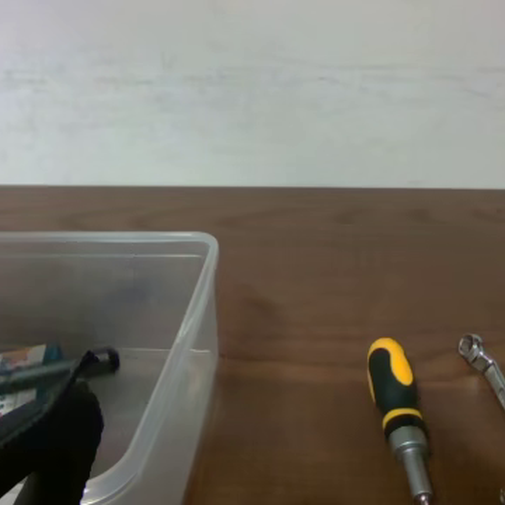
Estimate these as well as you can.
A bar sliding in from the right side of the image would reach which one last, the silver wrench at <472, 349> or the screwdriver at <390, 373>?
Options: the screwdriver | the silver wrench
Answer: the screwdriver
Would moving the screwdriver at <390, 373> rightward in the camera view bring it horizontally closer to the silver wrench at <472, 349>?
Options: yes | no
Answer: yes
